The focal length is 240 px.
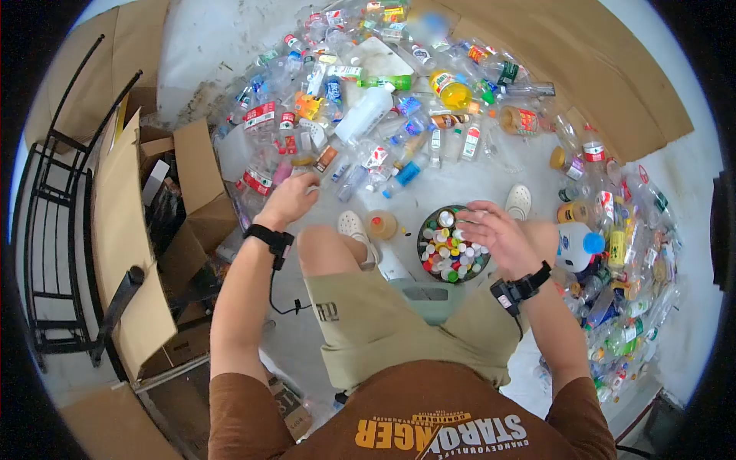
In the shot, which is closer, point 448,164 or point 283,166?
point 448,164

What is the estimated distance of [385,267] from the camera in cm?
89.9

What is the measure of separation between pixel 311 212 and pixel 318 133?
1.063 feet

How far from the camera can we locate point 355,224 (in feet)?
2.887

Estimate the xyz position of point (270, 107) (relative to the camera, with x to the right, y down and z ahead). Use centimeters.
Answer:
(-44.5, -54.5, 87.6)

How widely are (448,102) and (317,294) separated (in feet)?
2.650

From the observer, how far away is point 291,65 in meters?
0.870

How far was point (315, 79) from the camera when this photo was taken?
834 mm

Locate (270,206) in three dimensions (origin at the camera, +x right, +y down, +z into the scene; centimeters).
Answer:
(-16.5, -4.0, 36.2)

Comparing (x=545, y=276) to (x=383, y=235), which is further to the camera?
(x=383, y=235)

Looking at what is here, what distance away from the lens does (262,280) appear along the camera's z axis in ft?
1.013

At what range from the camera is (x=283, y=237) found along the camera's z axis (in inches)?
14.92

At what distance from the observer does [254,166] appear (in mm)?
945

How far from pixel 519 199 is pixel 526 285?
562 millimetres

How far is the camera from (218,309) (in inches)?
10.16

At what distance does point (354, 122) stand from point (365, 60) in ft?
1.106

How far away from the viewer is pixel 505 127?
755 millimetres

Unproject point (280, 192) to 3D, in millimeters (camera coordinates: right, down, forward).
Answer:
(-153, -65, 380)

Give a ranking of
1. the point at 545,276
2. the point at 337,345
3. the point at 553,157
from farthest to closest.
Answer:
the point at 553,157, the point at 337,345, the point at 545,276

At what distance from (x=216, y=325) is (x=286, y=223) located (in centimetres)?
19.5

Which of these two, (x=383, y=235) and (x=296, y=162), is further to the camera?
(x=296, y=162)

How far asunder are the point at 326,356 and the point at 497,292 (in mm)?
363

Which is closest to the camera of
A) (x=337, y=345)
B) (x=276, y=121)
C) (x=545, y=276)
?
(x=545, y=276)
